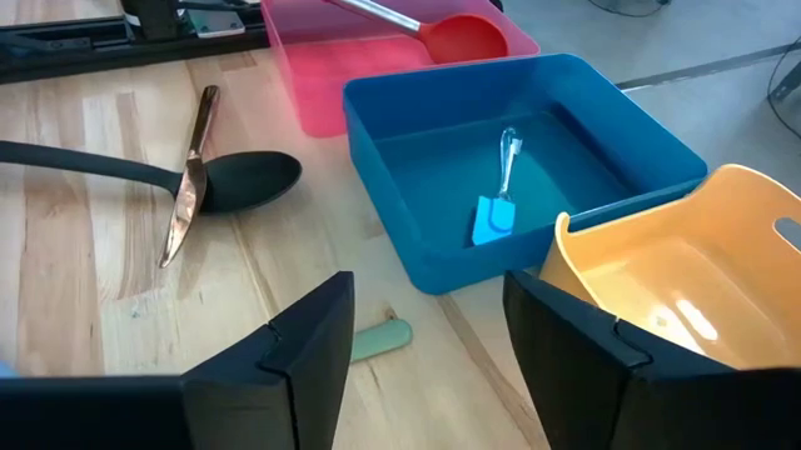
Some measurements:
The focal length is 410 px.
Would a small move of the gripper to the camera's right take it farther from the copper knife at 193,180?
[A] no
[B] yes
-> [B]
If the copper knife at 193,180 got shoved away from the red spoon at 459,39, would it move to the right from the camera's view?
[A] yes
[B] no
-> [B]
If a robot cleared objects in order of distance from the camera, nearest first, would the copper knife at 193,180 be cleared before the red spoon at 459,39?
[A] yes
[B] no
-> [A]
